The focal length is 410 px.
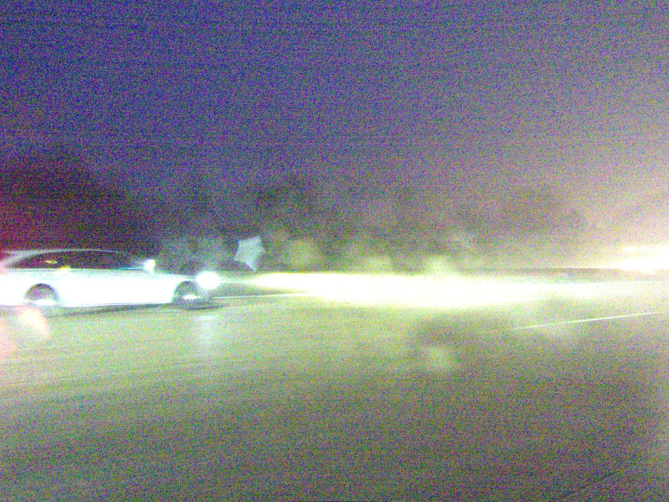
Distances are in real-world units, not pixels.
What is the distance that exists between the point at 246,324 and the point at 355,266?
12551 millimetres

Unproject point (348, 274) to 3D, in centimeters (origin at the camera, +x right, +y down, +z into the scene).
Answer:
(59, 93, 1676)

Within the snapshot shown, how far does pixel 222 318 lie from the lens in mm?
8836

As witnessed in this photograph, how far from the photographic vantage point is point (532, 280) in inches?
872

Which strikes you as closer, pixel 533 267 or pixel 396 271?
pixel 396 271

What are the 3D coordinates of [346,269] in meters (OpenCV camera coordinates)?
(0.48, 0.72, 16.75)

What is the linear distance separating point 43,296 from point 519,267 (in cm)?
2128

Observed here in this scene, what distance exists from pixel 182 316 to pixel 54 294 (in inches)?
109

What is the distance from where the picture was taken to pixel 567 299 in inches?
523

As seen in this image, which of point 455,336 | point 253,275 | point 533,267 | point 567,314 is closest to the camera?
point 455,336

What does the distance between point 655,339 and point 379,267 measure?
10.8 m

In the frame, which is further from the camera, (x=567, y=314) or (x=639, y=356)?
(x=567, y=314)

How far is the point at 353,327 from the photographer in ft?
26.5

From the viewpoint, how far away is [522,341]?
699 cm

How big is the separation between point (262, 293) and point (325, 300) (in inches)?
123

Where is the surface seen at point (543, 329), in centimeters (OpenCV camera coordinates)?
(419, 150, 819)

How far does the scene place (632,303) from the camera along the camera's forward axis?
12.6 meters

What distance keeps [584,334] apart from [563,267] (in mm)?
18829

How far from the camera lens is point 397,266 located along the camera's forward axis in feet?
59.4

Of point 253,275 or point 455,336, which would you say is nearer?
point 455,336

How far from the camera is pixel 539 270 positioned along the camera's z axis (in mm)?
23004

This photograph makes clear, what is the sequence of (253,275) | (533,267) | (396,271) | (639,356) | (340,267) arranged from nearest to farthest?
(639,356) < (253,275) < (340,267) < (396,271) < (533,267)

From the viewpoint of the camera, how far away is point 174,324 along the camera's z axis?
8.05 meters
